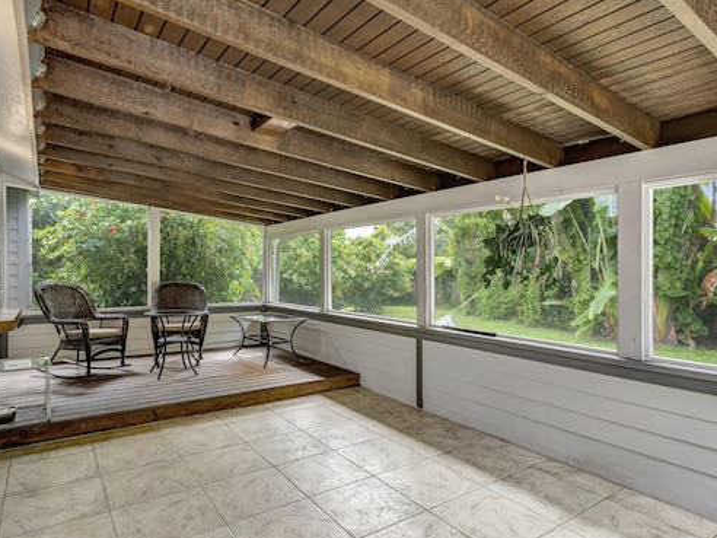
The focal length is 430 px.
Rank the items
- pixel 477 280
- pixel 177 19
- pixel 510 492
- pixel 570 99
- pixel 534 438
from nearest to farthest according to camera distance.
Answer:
pixel 177 19 → pixel 570 99 → pixel 510 492 → pixel 534 438 → pixel 477 280

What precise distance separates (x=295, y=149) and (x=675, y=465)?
343cm

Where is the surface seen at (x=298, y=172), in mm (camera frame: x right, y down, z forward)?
(-602, -949, 4208)

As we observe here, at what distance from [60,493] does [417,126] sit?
351 centimetres

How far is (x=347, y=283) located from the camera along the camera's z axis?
583cm

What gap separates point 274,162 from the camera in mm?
4069

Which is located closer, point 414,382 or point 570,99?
point 570,99

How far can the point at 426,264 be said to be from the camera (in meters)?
4.58

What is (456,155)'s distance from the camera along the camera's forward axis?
3690 millimetres

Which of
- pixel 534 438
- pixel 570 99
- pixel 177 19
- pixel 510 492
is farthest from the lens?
pixel 534 438

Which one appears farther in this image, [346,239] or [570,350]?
[346,239]

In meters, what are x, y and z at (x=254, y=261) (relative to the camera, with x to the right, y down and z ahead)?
(-1.88, -0.13, 7.61)

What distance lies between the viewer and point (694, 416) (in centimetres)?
266

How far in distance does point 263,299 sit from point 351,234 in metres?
2.69

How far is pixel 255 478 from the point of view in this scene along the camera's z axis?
292 cm

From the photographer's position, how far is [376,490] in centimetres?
282

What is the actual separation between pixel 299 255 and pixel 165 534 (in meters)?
4.83

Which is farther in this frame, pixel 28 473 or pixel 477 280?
pixel 477 280

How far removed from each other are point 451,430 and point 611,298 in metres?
1.77

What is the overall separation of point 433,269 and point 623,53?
2.69 meters

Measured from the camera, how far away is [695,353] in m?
2.77

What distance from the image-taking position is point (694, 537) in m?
2.41

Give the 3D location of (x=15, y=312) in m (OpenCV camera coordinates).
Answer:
(-2.31, 0.29, 2.78)
